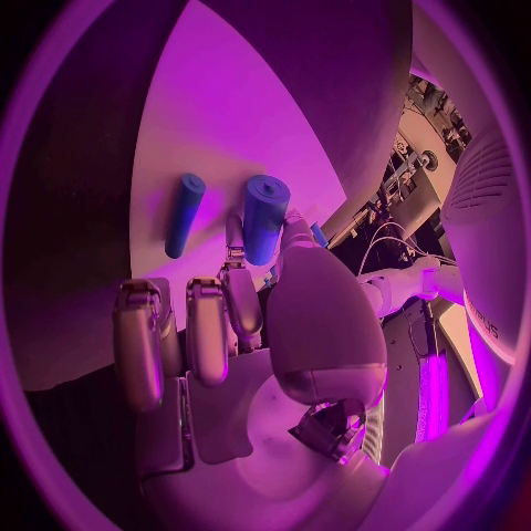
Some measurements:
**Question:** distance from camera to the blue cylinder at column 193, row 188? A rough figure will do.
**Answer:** 7 cm

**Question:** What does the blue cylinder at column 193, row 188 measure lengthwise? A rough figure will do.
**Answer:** 5 cm

